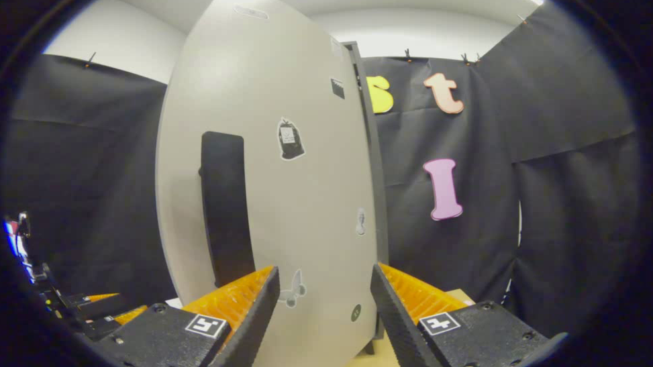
Prompt: If I drew a straight line from the spot at (x=313, y=206) to the spot at (x=488, y=274), how long would it be (cm)? Return JSON.
Response: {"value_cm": 105.2}

Prompt: Distance from camera to the spot at (x=390, y=43) minus distance to the spot at (x=488, y=274): what is it (cm)? Return JSON.
Response: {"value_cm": 29.0}

Prompt: From where this photo was taken, how far away is the spot at (x=411, y=331) (cm)? Return JSON.
Response: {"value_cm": 6.4}

